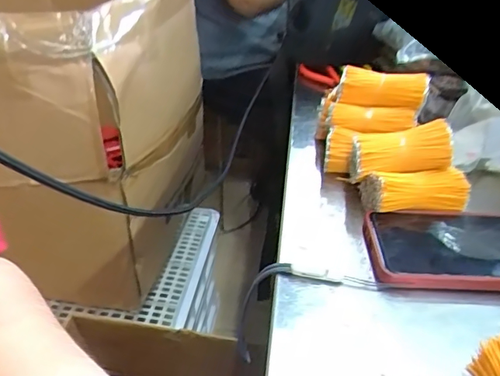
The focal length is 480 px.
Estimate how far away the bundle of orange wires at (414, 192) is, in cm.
40.9
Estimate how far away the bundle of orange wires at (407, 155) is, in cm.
41.3
